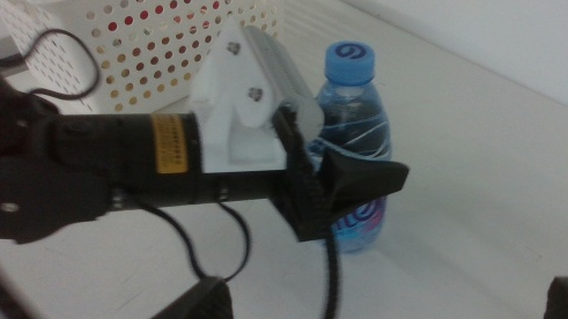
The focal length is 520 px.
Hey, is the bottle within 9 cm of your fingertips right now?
no

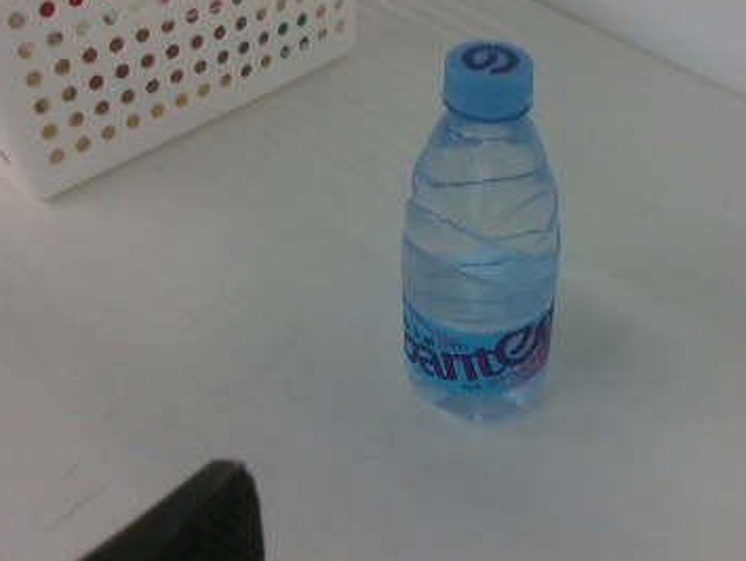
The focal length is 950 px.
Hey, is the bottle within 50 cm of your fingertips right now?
yes

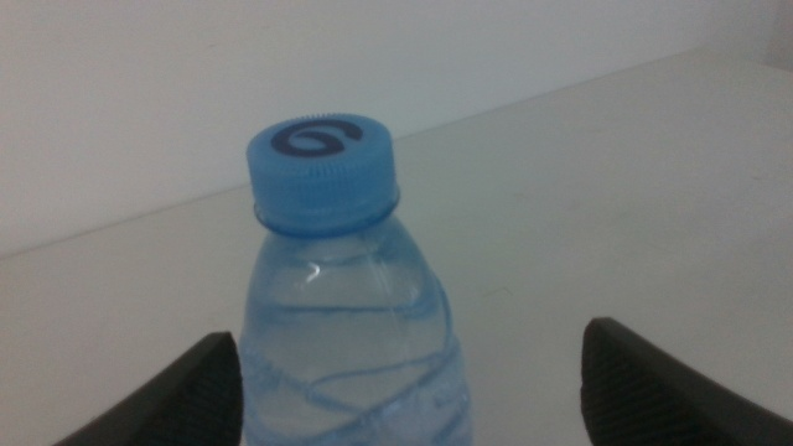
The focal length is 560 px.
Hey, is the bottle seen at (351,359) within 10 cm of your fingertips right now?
no

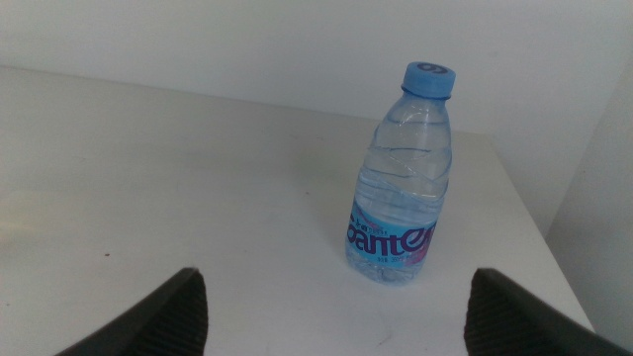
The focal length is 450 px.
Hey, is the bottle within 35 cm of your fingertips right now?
yes

